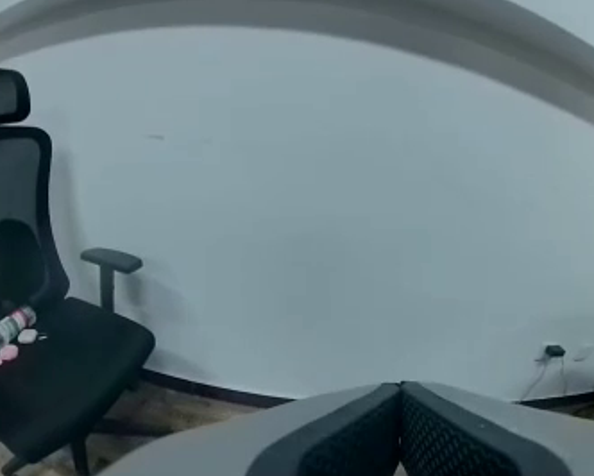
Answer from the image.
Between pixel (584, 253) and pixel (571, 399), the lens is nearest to pixel (584, 253).
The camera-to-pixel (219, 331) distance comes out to 39.0 inches.
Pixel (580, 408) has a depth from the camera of 28.4 inches.
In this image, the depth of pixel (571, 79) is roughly 19.4 inches.
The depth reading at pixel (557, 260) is 25.6 inches.
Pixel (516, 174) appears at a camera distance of 24.6 inches.
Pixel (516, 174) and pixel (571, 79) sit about 16.1 inches from each other.
